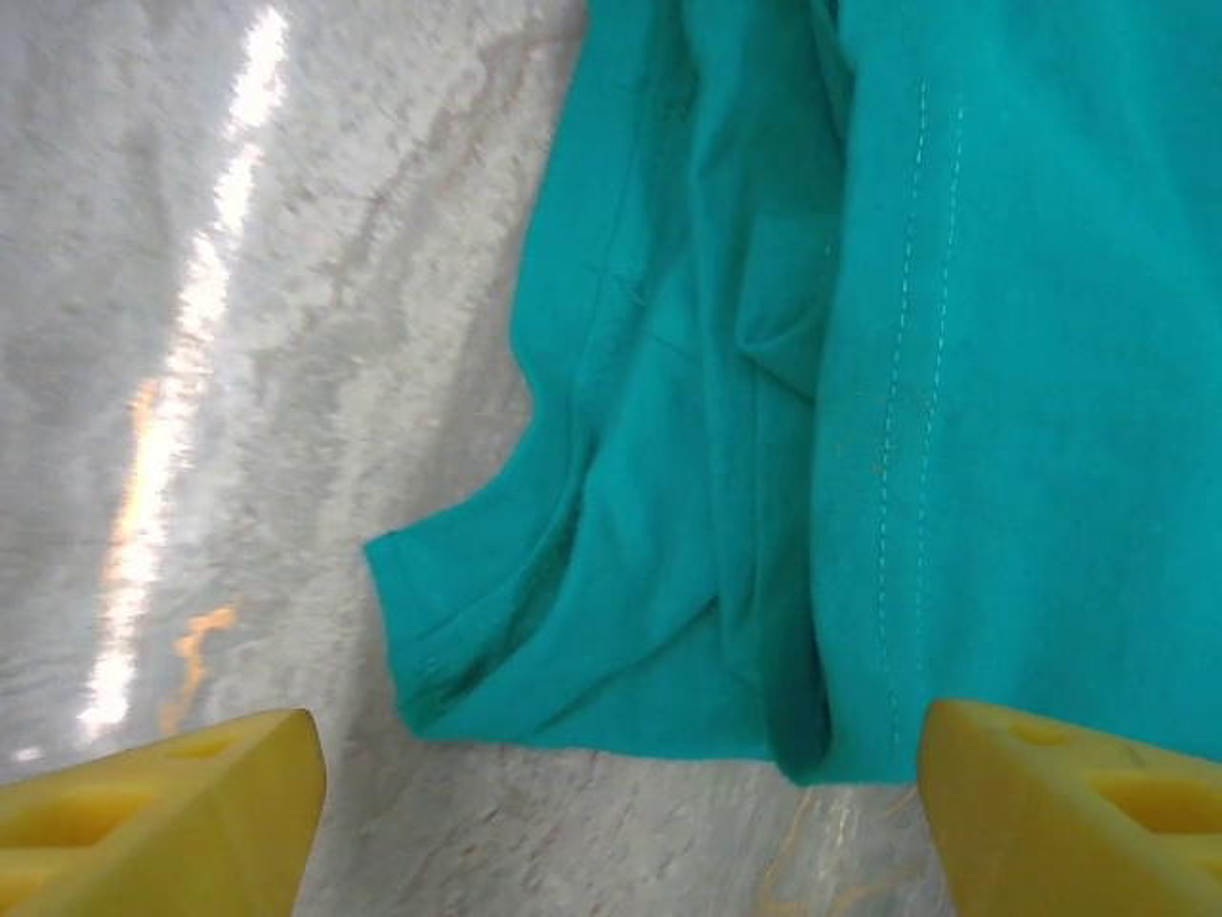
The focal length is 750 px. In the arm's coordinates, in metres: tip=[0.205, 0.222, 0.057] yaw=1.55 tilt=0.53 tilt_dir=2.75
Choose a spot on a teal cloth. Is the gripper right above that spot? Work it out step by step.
Teal cloth: pixel (867, 314)
Spot straight below the gripper: (578, 679)
Gap right in the picture: about 0.042 m
Gap up in the picture: about 0.059 m
Picture right, in the arm's axes = (cos(yaw), sin(yaw)) = (cos(1.55), sin(1.55)) = (0.021, 1.000)
Picture up, in the arm's axes = (-sin(yaw), cos(yaw)) = (-1.000, 0.021)
Move = gap right * picture right + gap up * picture up = 0.042 * (0.021, 1.000) + 0.059 * (-1.000, 0.021) = (-0.058, 0.043) m
New position = tip + move = (0.205, 0.222) + (-0.058, 0.043) = (0.147, 0.265) m
Distance to move = sqrt((-0.058)^2 + 0.043^2) = 0.072 m
Lined up (within 0.02 m)? 0.072 >= 0.02, so no
